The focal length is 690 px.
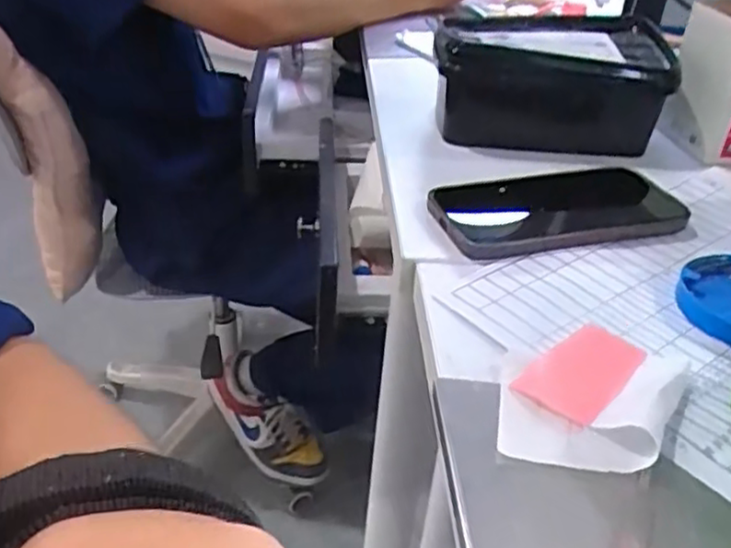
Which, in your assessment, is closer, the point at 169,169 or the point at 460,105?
the point at 460,105

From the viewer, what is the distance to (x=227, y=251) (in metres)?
0.985

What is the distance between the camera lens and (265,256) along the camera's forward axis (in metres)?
0.997

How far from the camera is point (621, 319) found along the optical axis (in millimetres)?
388

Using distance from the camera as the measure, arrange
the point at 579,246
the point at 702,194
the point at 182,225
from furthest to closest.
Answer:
the point at 182,225
the point at 702,194
the point at 579,246

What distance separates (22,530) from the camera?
0.127 m

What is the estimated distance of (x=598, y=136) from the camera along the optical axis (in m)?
0.574

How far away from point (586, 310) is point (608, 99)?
0.788 feet

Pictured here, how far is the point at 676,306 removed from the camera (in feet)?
1.313

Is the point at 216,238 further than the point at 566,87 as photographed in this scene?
Yes

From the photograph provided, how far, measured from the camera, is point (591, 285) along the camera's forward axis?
1.355 ft

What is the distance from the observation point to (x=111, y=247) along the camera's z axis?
1.127 meters

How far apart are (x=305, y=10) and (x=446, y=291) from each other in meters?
0.512

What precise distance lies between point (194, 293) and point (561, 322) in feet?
2.330

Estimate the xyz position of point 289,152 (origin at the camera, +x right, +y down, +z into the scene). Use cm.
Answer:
(-9.6, -15.3, 86.5)

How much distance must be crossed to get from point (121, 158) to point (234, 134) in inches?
6.18

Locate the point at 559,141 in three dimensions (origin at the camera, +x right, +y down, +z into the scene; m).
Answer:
(0.163, -0.111, 0.586)

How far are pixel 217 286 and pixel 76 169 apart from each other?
0.811ft

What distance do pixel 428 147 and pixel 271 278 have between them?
49.2 centimetres

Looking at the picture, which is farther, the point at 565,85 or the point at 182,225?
the point at 182,225

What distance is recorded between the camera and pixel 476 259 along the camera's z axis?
42.4 centimetres

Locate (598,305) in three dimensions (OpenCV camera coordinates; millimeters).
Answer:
(131, 17, 395)

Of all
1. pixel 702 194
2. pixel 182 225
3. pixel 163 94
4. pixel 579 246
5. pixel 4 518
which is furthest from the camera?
pixel 182 225
